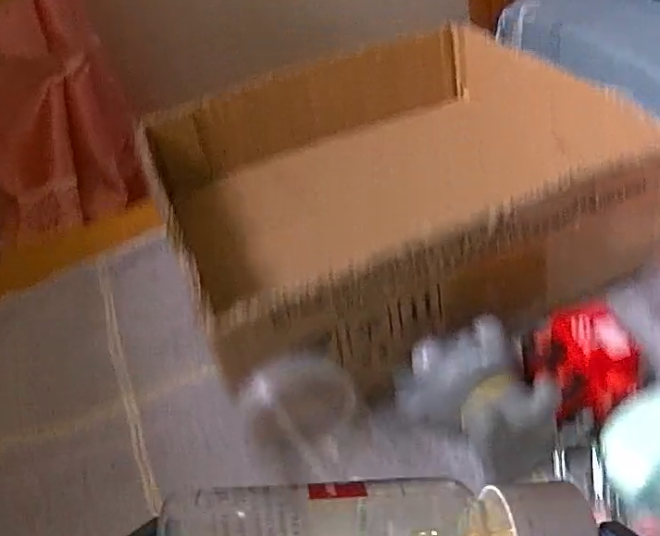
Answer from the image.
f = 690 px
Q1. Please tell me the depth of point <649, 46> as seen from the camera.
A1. About 35.7 inches

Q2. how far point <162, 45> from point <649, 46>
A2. About 31.8 inches

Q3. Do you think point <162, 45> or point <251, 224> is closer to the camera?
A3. Point <251, 224>

